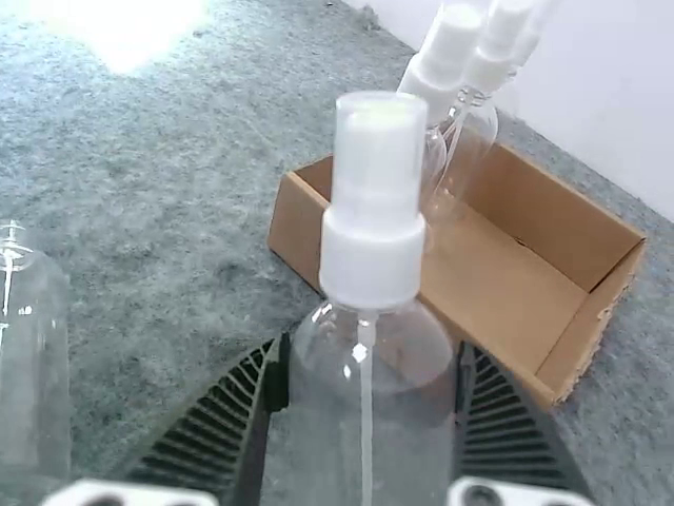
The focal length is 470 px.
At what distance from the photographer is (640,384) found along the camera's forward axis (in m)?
0.278

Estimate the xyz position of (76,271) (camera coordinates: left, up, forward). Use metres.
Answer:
(0.130, -0.008, 0.229)

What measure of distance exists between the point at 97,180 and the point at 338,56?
0.282m

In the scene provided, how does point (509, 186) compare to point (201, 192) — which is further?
point (509, 186)

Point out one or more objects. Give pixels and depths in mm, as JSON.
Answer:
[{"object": "held bottle", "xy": [362, 423], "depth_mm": 109}]

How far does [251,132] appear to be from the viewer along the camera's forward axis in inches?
13.47

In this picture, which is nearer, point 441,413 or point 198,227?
point 441,413

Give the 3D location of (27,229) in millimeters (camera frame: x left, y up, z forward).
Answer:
(159, 12, 237)

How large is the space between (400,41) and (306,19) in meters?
0.108

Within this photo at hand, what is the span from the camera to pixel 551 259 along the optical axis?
326 millimetres

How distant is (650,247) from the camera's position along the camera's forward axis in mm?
385

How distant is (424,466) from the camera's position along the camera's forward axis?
112 mm

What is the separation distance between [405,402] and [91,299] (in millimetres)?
173

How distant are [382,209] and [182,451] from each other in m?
0.058

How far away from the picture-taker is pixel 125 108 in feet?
1.064

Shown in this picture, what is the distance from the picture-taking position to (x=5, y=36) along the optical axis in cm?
34.6

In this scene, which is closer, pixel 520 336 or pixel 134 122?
pixel 520 336

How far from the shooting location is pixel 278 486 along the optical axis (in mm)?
189
